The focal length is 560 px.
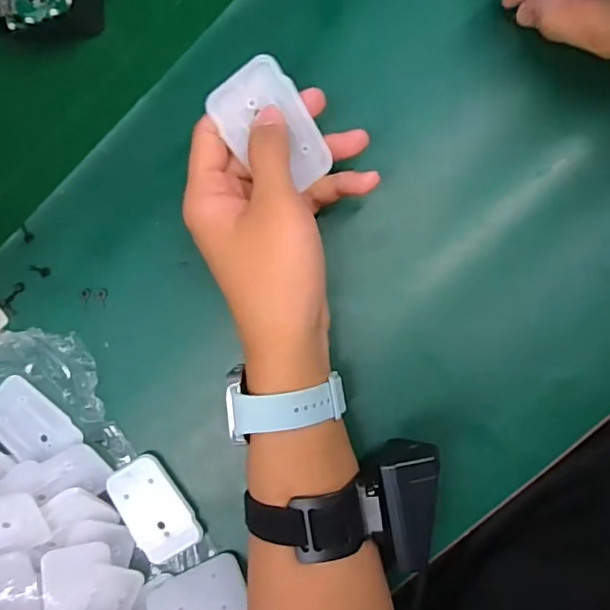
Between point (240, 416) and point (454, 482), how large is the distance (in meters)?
0.15

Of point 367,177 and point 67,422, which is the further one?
point 67,422

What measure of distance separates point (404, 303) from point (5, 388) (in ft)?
0.92

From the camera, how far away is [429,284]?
364mm

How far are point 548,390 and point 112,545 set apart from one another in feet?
0.99

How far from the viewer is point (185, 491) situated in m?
0.36

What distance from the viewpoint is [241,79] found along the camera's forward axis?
0.30 meters

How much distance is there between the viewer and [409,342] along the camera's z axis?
36.4 centimetres

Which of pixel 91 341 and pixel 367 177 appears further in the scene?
pixel 91 341

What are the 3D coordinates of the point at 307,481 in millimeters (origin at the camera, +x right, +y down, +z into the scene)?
(1, 99, 296)

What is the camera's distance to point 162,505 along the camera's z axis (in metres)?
0.36

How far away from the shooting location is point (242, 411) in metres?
0.30

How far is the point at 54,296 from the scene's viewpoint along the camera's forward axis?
374 millimetres

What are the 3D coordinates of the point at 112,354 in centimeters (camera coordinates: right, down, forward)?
(-13.1, 3.7, 37.0)

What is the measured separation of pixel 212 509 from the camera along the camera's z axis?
36.4cm

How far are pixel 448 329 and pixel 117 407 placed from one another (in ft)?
0.74

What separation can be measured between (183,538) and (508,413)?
22.8cm

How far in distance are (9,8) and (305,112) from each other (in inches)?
8.66

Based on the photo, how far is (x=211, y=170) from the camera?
29.9 centimetres

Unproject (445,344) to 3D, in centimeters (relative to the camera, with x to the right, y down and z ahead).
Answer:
(9.0, 2.9, 36.4)

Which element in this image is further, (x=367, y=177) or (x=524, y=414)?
(x=524, y=414)
